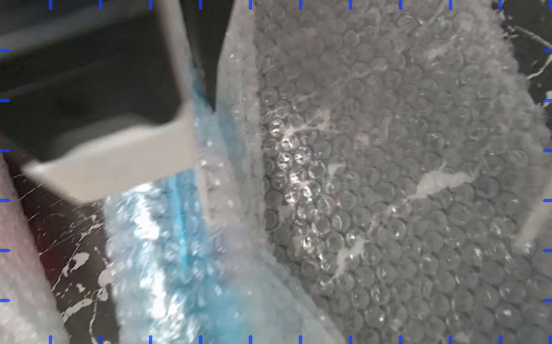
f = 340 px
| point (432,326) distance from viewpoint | 7.0 inches. |
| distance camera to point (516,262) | 7.4 inches. |
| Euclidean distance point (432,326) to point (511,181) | 3.2 inches. |
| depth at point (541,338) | 7.1 inches. |
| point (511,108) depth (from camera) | 8.1 inches. |
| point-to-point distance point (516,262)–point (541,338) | 1.3 inches. |
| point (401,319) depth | 7.0 inches. |
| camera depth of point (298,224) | 7.4 inches. |
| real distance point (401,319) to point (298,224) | 2.6 inches. |
